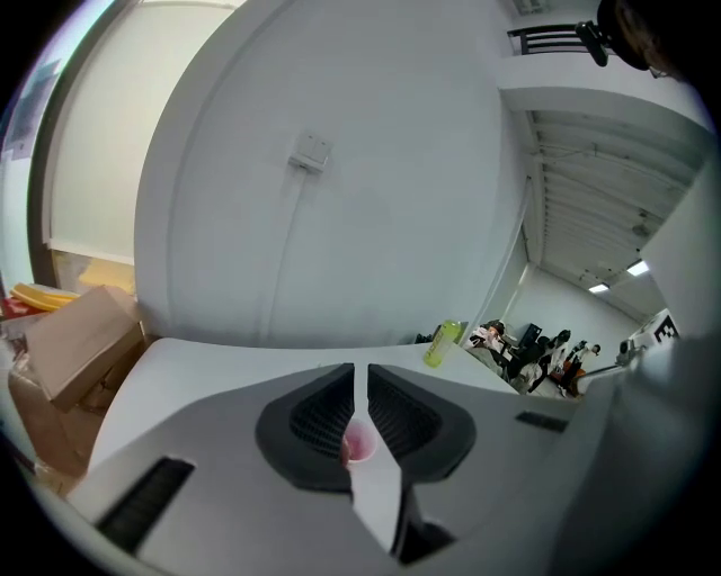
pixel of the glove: not in frame
pink cup position in the image: <358, 444>
